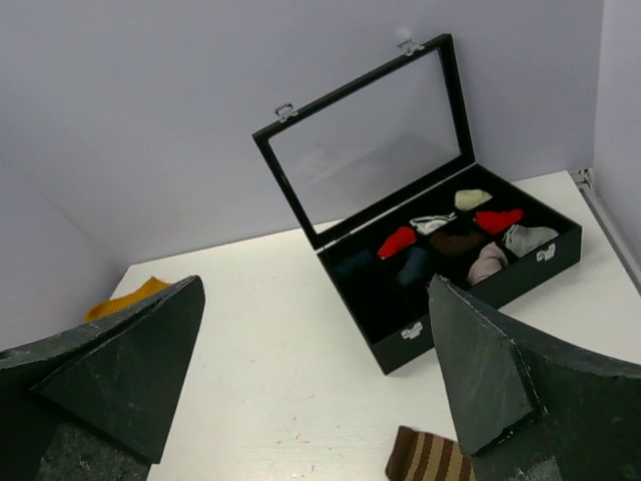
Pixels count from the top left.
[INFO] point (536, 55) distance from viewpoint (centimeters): 62.5
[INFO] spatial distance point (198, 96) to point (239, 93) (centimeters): 8.0
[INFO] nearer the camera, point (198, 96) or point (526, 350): point (526, 350)
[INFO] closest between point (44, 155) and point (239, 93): point (239, 93)
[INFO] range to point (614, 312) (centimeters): 53.2
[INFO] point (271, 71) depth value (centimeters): 68.5
